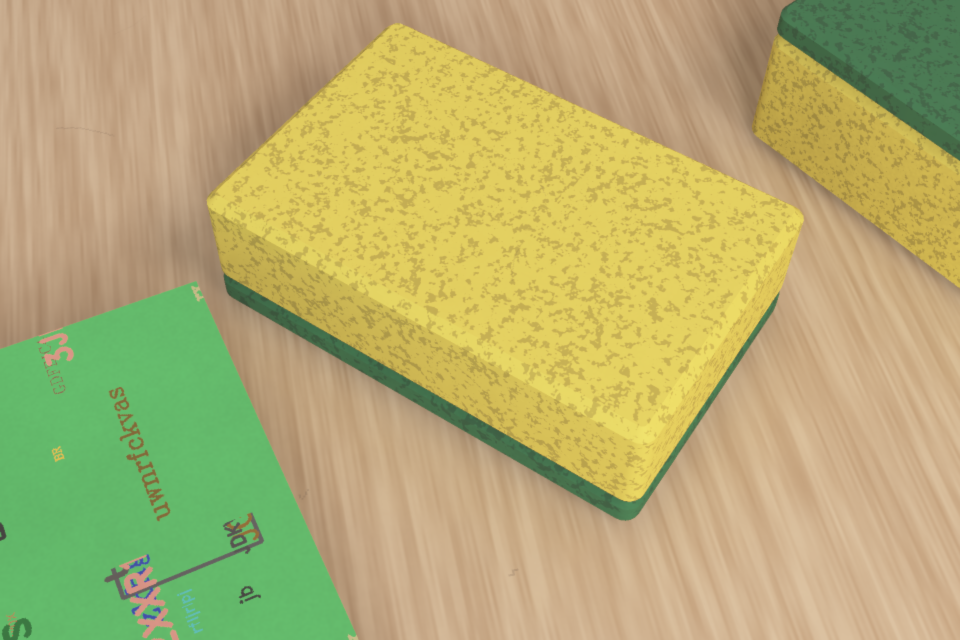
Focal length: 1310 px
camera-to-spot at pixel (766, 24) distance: 31.2 centimetres
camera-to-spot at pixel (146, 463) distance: 21.2 centimetres
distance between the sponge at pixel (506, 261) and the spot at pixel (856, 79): 8.1 centimetres
